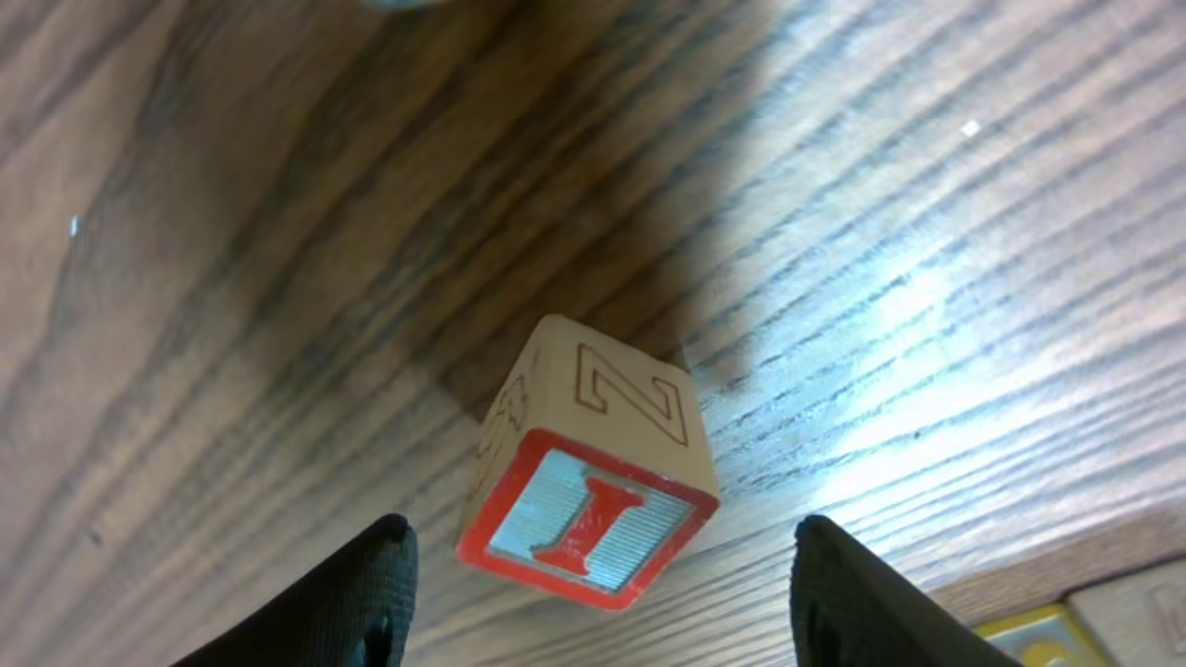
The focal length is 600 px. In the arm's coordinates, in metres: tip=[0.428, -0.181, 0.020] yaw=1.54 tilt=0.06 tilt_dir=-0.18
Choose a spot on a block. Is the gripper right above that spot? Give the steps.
Block: pixel (595, 491)
Where the gripper would land: (588, 548)
Error right in the picture ≈ 0.000 m
Error up in the picture ≈ 0.017 m
Picture right, in the arm's axes = (cos(yaw), sin(yaw)) = (cos(1.54), sin(1.54)) = (0.031, 1.000)
Picture up, in the arm's axes = (-sin(yaw), cos(yaw)) = (-1.000, 0.031)
Move = error right * picture right + error up * picture up = 0.000 * (0.031, 1.000) + 0.017 * (-1.000, 0.031) = (-0.017, 0.001) m
Target = tip + move = (0.428, -0.181) + (-0.017, 0.001) = (0.411, -0.180) m
Length of the move = sqrt((-0.017)^2 + 0.001^2) = 0.017 m
Lined up (within 0.02 m)? 0.017 < 0.02, so yes
